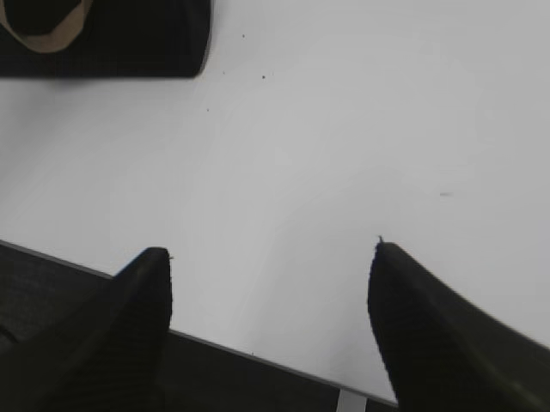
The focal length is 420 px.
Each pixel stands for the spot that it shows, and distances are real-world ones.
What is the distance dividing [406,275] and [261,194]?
10.18 inches

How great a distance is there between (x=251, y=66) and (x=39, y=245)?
9.58 inches

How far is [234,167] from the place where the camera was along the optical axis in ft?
1.191

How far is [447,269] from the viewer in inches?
12.78

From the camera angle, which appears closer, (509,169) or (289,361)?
(289,361)

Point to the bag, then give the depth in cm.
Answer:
[113, 44], 38.9 cm

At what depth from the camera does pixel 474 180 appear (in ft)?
1.175

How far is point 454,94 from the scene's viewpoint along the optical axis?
0.398m

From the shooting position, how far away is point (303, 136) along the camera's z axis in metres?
0.377

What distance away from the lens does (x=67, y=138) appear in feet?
1.232

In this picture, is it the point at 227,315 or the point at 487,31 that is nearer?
the point at 227,315

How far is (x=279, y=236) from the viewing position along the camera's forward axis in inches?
13.21

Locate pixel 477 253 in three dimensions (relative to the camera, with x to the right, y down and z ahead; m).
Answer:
(0.156, 0.049, 0.330)

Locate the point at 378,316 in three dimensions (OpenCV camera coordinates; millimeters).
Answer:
(27, 34, 113)

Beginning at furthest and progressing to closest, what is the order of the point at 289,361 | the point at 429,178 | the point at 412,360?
1. the point at 429,178
2. the point at 289,361
3. the point at 412,360

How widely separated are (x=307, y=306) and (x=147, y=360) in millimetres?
223

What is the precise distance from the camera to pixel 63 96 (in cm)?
39.6

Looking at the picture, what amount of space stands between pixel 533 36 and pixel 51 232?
48.7cm
